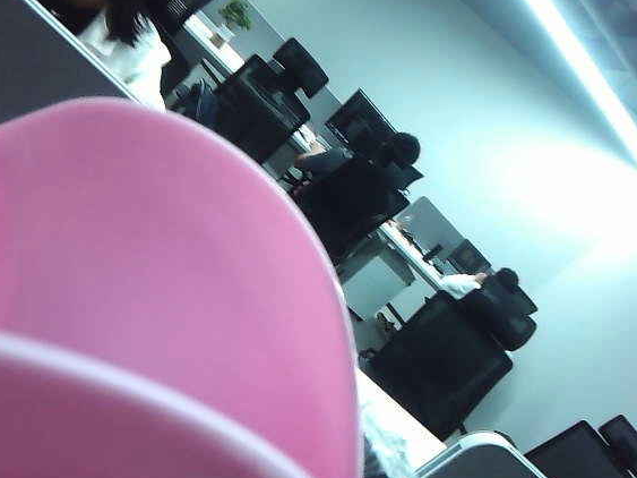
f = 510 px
> How far does the point at column 550, row 395 lie from the point of view of this shot in centimeters?
389
> Judging from the image, how far is the point at column 403, row 103 from the point at column 464, row 254 in centimeters?
153
> Depth of the point at column 448, row 96 from the viewer in centimeters?
475
> Is the point at column 431, row 15 nearer to the camera than the point at column 372, row 165, or the other way round?
point at column 372, row 165
